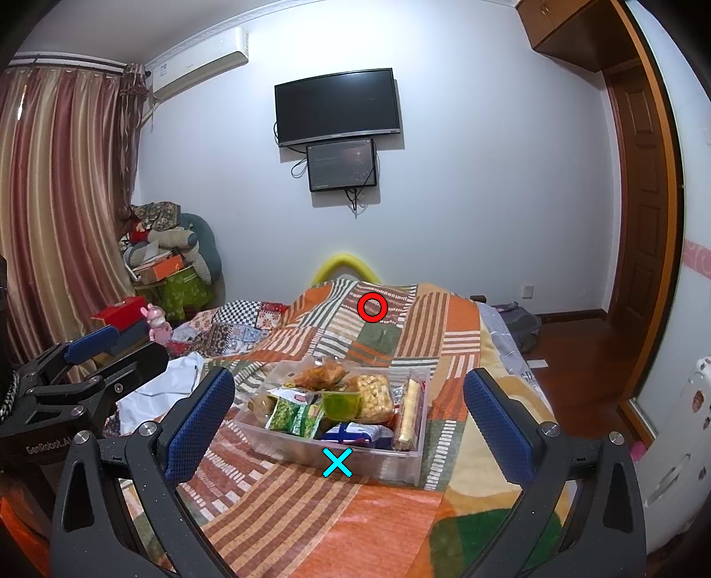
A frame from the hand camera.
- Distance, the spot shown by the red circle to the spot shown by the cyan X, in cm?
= 57
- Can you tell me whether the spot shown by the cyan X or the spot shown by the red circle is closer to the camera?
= spot shown by the cyan X
